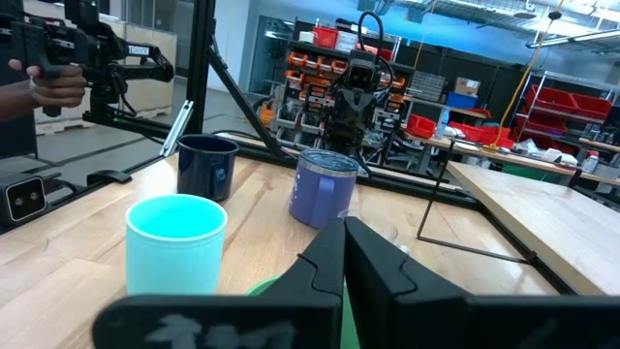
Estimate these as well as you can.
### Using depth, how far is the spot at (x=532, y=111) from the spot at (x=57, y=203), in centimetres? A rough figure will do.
That's roughly 527 centimetres.

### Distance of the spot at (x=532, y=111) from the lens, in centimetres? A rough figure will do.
Estimated at 432 centimetres.

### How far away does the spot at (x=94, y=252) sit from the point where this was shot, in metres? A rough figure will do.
0.34 metres, roughly.

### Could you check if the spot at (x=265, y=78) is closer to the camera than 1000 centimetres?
yes

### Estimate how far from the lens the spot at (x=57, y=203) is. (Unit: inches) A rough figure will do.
Looks like 16 inches.

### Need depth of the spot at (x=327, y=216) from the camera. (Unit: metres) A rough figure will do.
Its depth is about 0.48 metres.

